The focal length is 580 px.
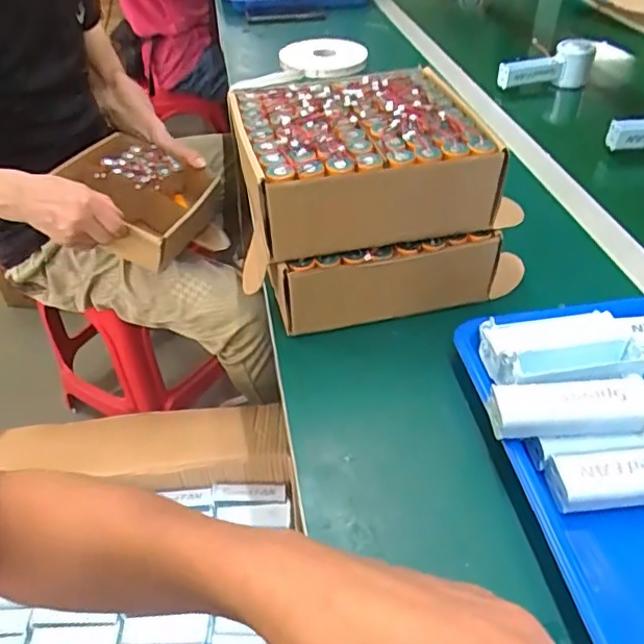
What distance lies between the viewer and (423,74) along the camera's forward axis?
1.791ft

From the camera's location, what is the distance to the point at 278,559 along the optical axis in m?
0.242

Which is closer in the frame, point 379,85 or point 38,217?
point 379,85

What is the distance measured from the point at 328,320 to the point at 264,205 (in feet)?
0.409

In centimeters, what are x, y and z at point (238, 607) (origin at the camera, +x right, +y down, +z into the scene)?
(-3.3, 11.2, 22.8)

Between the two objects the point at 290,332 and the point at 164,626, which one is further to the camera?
the point at 164,626

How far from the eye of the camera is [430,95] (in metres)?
0.515

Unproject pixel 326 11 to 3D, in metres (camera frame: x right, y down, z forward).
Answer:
(0.009, -0.609, 1.144)

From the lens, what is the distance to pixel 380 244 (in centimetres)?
47.7

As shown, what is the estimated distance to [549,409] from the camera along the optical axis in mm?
382

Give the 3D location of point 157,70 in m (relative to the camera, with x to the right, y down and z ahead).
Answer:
(-0.456, -0.699, 1.616)

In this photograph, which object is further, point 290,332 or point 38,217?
point 38,217

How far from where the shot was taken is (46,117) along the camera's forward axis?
2.922ft

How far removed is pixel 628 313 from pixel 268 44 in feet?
2.535

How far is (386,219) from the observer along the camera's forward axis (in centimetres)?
45.9

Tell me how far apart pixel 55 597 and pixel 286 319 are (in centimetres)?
26.3

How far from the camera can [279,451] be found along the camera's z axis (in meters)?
0.808

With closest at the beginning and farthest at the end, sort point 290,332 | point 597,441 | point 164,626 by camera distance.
point 597,441 → point 290,332 → point 164,626

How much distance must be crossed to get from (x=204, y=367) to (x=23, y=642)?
673mm

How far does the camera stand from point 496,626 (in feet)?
0.685

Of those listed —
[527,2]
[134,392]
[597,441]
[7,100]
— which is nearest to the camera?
[597,441]

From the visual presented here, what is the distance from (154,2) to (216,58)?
221 mm

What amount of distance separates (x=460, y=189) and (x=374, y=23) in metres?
0.872
